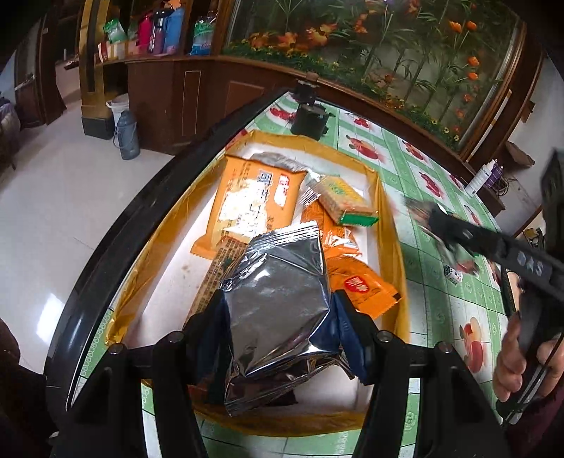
The depth of the surface at x=129, y=140 is 113 cm.
Of the surface at x=226, y=73 and the surface at x=398, y=197, the one in front from the camera's view is the surface at x=398, y=197.
The camera depth at the surface at x=207, y=133 is 31 cm.
